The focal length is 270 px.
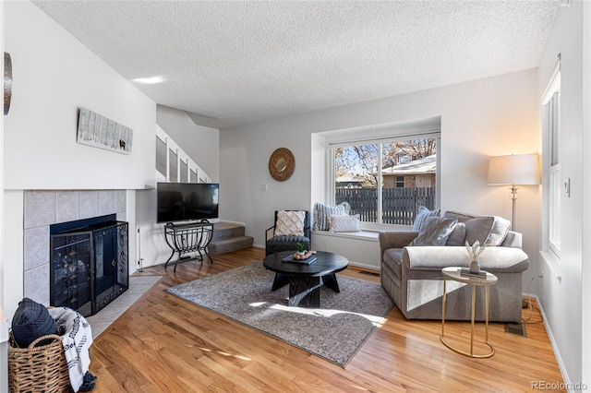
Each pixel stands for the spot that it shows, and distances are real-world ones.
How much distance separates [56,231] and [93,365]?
4.12 ft

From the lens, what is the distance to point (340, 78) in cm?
325

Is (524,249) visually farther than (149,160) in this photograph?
No

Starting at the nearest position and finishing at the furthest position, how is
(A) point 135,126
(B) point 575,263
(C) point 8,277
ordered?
(B) point 575,263 < (C) point 8,277 < (A) point 135,126

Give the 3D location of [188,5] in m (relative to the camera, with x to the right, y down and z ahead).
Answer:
(-0.77, -1.39, 1.97)

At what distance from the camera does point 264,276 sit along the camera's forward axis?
3.63 meters

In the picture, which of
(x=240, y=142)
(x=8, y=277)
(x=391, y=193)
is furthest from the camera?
(x=240, y=142)

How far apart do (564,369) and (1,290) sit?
2.82m

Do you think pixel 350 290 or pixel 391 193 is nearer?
pixel 350 290

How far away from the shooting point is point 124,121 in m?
3.29

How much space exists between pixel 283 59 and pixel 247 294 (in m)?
2.52

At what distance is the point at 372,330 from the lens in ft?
7.38

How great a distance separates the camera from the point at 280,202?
5.06 metres

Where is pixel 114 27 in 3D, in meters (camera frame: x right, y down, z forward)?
(-1.50, -1.40, 2.25)

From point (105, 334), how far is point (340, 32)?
124 inches

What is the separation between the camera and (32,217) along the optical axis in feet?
7.00

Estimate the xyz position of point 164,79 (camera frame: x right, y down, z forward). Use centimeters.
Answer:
(-157, -141, 328)

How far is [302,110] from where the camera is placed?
14.9 ft

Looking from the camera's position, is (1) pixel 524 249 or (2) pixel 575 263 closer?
(2) pixel 575 263

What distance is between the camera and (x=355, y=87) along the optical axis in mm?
3506

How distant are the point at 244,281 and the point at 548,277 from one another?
9.90 ft

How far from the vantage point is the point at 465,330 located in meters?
2.25

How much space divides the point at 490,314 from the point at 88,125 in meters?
4.01
